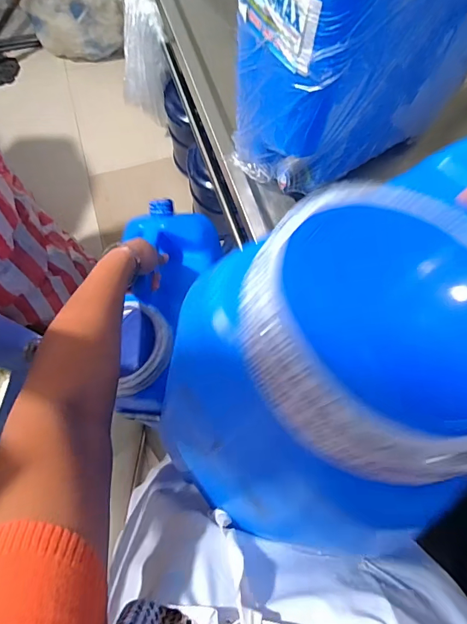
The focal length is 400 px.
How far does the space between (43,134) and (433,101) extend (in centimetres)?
178.3

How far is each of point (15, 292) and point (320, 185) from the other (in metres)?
0.742

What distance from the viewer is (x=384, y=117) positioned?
1.651ft

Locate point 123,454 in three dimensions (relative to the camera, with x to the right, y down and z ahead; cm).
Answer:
(-25.2, 31.8, 93.2)

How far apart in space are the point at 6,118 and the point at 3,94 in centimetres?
10.7

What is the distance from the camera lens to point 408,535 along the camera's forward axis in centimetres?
33.5

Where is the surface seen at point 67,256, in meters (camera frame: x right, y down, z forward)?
(-0.453, -0.158, 1.071)

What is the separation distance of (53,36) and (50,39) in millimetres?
34

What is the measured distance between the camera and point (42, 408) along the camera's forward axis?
0.283 meters

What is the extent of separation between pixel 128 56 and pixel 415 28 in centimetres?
119.9

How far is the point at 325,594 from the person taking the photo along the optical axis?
24.5cm

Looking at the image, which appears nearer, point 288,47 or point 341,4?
point 341,4

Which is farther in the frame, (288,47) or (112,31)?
(112,31)

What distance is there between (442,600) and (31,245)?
94.8 cm

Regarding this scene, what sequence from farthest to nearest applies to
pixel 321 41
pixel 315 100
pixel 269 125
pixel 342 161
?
pixel 342 161, pixel 269 125, pixel 315 100, pixel 321 41

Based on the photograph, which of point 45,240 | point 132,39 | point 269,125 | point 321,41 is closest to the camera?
point 321,41

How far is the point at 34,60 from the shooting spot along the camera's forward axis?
5.797 feet

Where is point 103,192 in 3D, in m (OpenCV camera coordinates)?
(-0.514, -0.479, 1.534)

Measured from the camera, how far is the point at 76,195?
6.406 ft

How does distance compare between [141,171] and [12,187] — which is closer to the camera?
[12,187]

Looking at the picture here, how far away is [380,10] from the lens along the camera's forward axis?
32.7 centimetres

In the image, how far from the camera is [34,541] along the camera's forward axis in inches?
8.46

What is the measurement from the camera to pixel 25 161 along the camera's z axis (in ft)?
5.829
